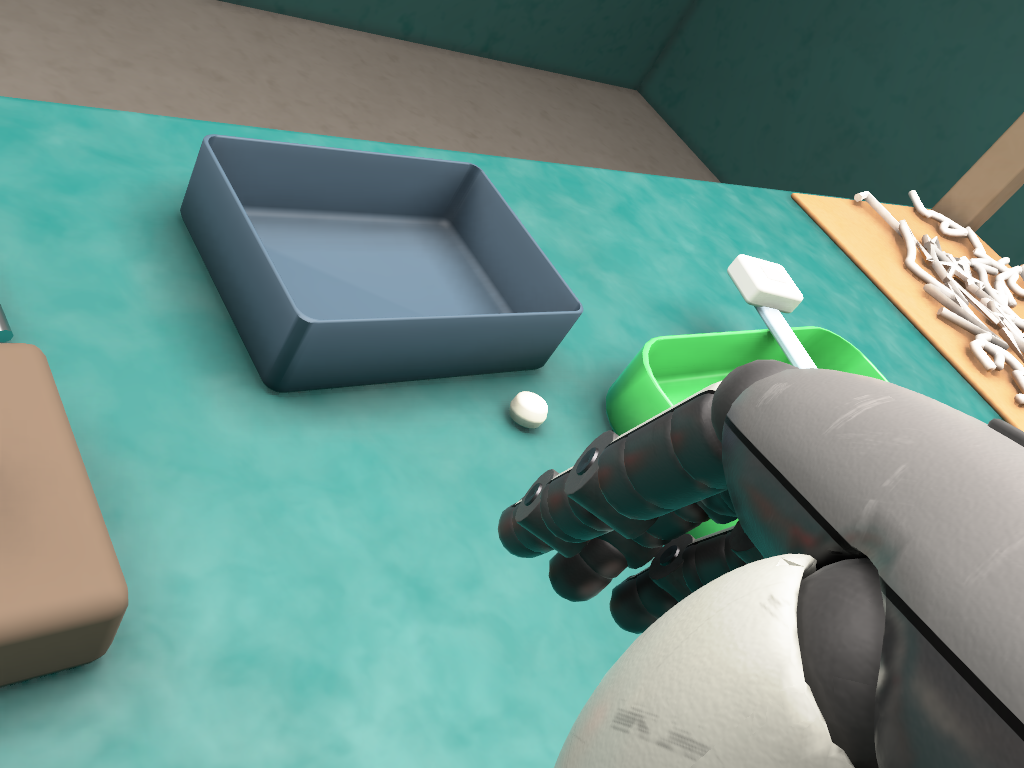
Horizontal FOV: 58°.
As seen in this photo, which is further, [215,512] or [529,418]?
[529,418]

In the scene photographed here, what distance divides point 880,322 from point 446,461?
26.96 inches

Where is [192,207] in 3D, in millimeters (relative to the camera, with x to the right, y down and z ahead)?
(-196, -109, 563)

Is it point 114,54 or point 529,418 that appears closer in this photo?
point 529,418

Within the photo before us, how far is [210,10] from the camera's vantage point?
2.349m

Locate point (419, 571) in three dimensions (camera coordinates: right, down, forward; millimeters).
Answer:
(-49, 98, 481)

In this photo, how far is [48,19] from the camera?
6.484 ft

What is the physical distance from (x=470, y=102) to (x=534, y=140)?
22.1 centimetres

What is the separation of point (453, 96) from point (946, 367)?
6.469 feet

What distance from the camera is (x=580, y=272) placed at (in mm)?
784

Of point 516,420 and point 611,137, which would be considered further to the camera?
point 611,137

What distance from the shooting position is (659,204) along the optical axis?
967 mm

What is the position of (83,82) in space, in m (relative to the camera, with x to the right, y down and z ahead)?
(-0.881, -0.620, 1.884)

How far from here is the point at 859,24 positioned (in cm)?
288.5

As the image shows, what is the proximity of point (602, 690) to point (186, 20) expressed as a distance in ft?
8.187

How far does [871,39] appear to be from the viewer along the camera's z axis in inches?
112.60

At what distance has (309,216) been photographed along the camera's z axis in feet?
2.103

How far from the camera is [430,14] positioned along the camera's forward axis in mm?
2783

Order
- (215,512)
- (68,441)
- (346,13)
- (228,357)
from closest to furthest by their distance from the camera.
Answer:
(68,441) < (215,512) < (228,357) < (346,13)

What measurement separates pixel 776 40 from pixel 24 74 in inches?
91.65

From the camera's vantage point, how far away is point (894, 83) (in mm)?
2818

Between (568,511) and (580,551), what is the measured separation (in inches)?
1.06

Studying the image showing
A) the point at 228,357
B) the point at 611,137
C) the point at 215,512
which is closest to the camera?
the point at 215,512
